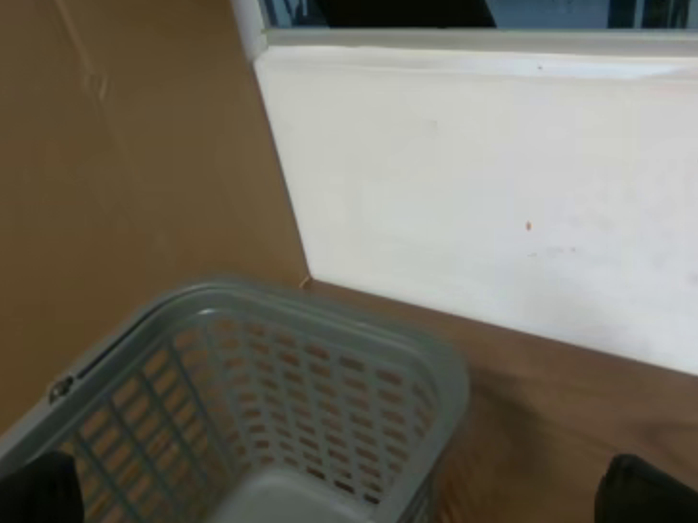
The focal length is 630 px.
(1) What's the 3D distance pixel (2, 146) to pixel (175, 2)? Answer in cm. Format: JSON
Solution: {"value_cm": 24.8}
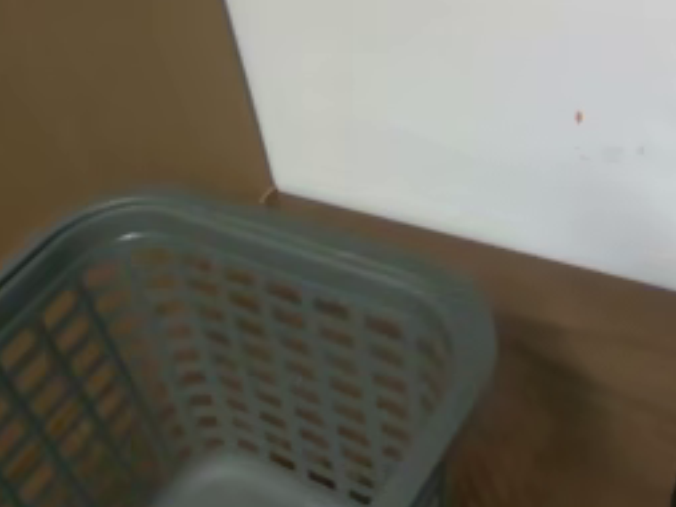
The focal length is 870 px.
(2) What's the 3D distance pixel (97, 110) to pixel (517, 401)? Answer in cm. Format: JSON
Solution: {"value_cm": 42.9}
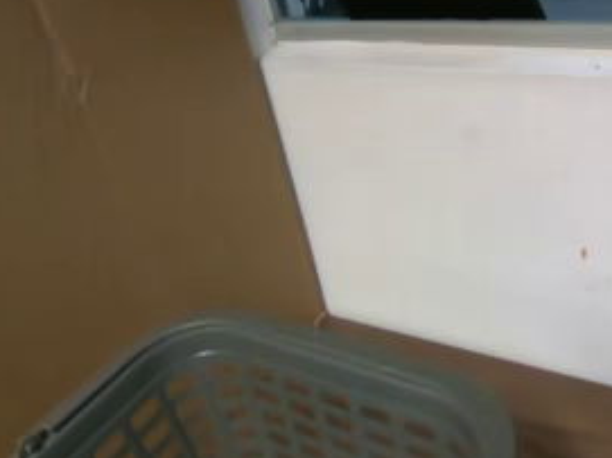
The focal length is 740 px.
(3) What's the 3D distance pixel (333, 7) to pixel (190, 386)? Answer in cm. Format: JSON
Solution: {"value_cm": 42.1}
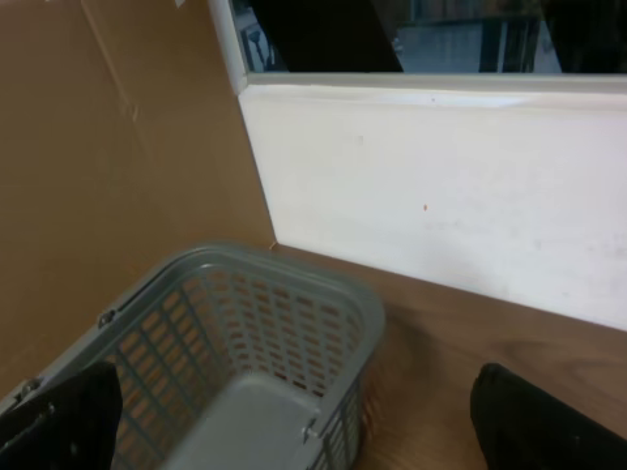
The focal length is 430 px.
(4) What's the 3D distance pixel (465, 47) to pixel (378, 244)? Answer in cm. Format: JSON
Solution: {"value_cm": 38.2}
